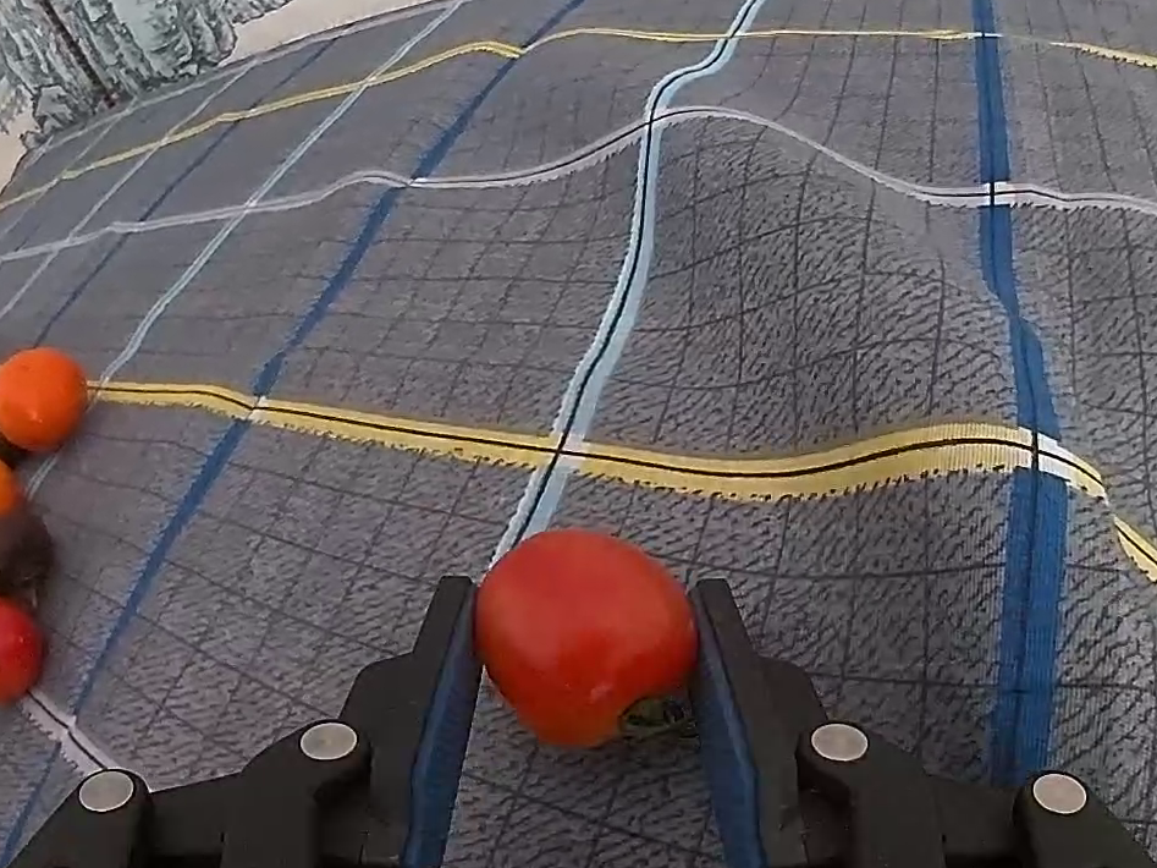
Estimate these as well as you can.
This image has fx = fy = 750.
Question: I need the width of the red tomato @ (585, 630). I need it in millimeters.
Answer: Around 29 mm

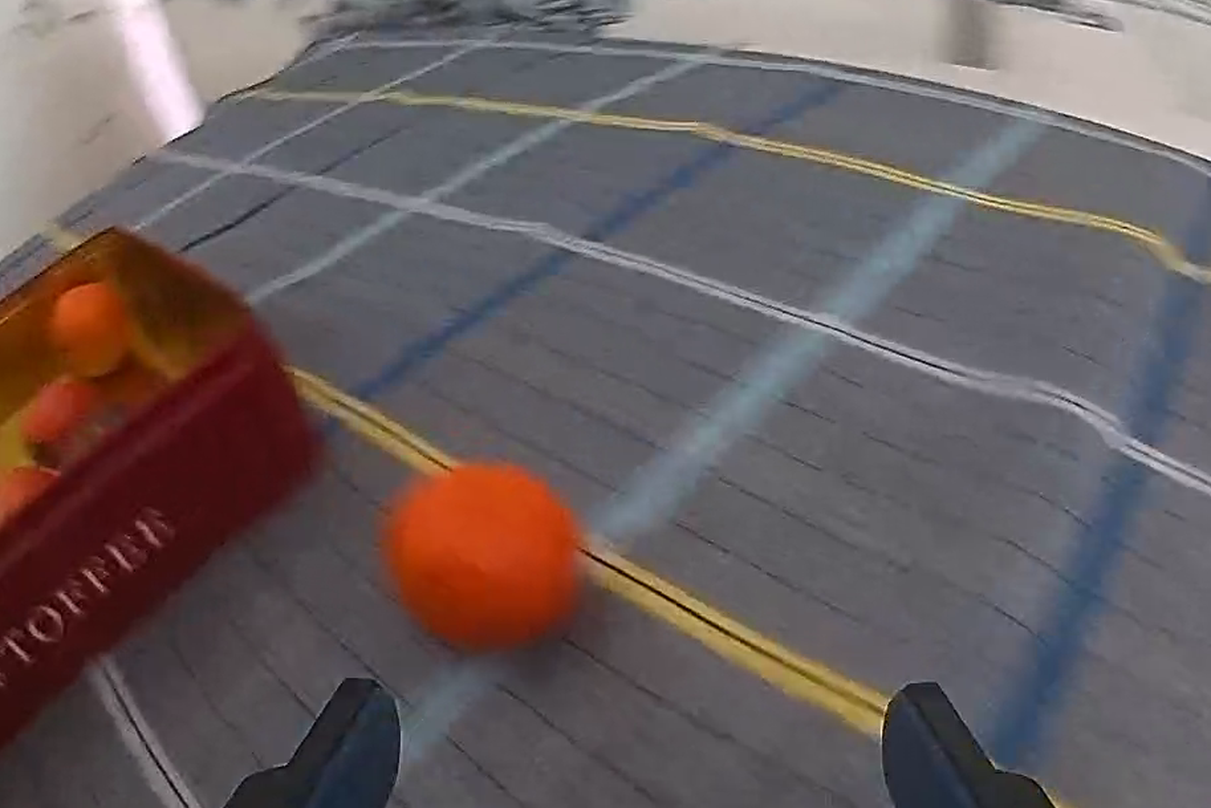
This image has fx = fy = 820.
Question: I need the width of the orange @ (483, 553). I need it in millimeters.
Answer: Around 40 mm

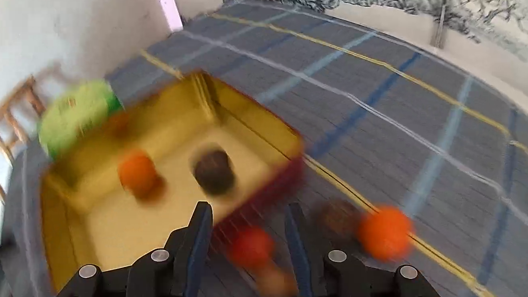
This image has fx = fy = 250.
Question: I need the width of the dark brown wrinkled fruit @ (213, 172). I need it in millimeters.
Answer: Around 34 mm

